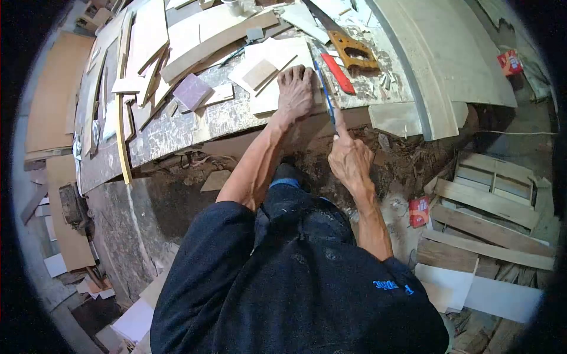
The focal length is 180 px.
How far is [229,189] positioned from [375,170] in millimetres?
1284

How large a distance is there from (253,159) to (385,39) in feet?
1.952

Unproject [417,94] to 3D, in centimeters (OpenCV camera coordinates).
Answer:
(38.9, -24.8, 41.0)

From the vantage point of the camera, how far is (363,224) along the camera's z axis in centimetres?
31.8

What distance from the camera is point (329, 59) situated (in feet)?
1.322

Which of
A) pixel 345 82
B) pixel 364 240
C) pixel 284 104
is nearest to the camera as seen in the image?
pixel 364 240

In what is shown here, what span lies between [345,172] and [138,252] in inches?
100.88

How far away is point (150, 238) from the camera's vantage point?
4.851 feet

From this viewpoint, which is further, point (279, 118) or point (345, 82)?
point (345, 82)

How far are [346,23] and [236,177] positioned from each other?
582mm

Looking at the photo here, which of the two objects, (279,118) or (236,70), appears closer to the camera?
(279,118)

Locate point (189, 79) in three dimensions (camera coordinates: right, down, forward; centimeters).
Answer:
(-28.4, -27.0, 40.1)

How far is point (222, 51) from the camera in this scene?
0.402 meters

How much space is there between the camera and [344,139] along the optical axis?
322mm

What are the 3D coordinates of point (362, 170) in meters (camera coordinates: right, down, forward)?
(0.132, -0.009, 0.311)

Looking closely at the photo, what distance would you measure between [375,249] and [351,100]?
369 mm

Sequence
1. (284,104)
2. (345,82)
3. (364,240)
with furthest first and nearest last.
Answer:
(345,82) → (284,104) → (364,240)

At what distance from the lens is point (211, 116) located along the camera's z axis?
1.424ft

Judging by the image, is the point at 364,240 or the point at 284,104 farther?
the point at 284,104

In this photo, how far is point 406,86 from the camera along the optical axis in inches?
16.78

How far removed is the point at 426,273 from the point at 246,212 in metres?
1.817

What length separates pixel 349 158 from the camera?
311mm

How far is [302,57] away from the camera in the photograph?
403 millimetres
